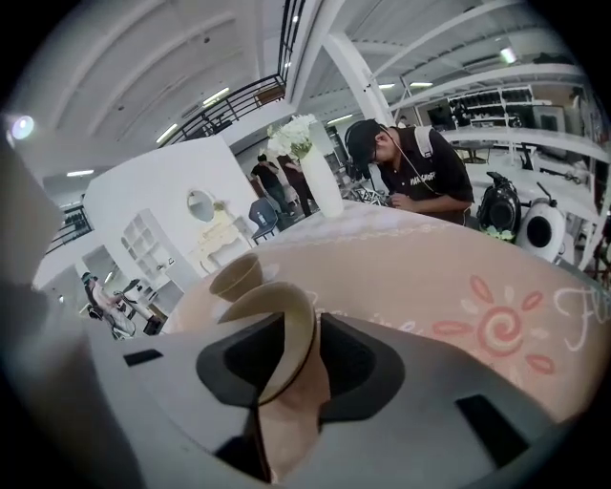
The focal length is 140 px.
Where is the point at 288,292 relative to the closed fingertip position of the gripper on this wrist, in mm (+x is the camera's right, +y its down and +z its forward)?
(-6, -8, 20)

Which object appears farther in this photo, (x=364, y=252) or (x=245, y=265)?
(x=245, y=265)

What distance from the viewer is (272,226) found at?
6.430 ft

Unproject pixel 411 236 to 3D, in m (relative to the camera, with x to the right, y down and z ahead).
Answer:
(0.159, -0.009, 0.182)

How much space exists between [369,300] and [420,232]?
0.13m

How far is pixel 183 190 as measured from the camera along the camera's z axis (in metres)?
1.90

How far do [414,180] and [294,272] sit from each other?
726mm

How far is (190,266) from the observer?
7.842ft

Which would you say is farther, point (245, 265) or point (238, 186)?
point (238, 186)

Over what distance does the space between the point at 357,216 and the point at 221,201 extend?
2370 mm

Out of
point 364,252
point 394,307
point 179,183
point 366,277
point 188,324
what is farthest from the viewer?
point 179,183

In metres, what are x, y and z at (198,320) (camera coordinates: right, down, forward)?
(-0.231, 0.171, 0.252)

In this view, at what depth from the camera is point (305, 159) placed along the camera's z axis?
0.33m

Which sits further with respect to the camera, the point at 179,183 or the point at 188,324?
the point at 179,183

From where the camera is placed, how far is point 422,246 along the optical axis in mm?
157

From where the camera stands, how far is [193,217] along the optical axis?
2.10 m

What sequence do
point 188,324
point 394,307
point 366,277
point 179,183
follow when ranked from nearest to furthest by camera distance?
1. point 394,307
2. point 366,277
3. point 188,324
4. point 179,183

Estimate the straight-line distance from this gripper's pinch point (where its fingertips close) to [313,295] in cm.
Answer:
8.5

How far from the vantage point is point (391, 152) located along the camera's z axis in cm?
55.2

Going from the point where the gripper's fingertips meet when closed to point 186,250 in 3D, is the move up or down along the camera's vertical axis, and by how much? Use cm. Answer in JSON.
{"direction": "down", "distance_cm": 9.7}

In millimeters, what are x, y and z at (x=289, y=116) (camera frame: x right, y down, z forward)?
(-349, -3265, 3032)

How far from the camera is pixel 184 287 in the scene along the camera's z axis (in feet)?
6.75

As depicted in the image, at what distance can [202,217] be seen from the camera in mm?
2136

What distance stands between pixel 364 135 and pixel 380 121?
1270 mm

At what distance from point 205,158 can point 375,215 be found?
262.1 centimetres

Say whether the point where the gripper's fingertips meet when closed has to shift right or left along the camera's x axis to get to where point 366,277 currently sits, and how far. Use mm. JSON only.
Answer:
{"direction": "right", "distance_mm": 86}

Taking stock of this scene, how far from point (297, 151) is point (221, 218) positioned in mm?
2243
